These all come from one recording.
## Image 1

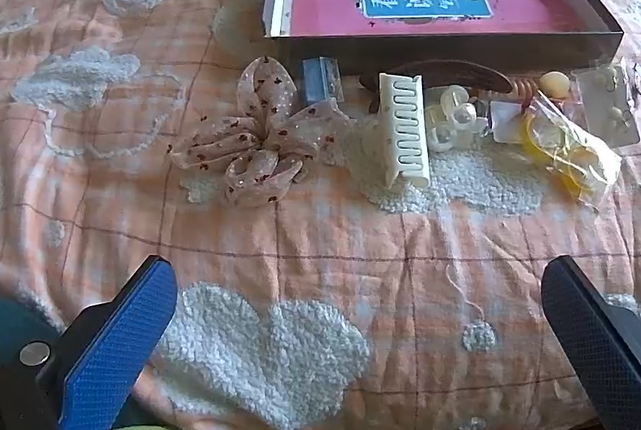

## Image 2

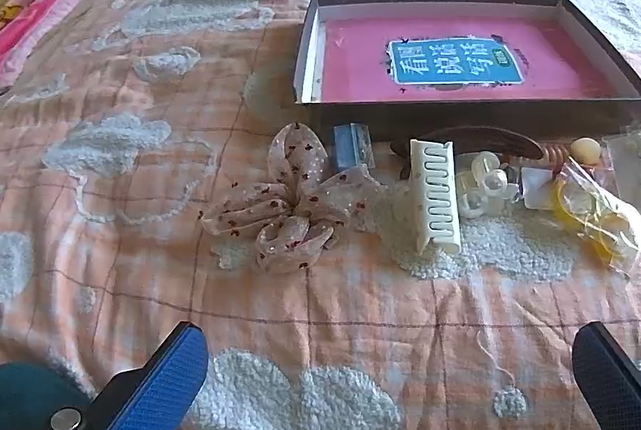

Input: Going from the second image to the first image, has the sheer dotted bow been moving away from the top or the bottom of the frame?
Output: The bottom.
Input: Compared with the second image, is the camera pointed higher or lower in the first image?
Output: Lower.
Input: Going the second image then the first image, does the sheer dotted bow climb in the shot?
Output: Yes.
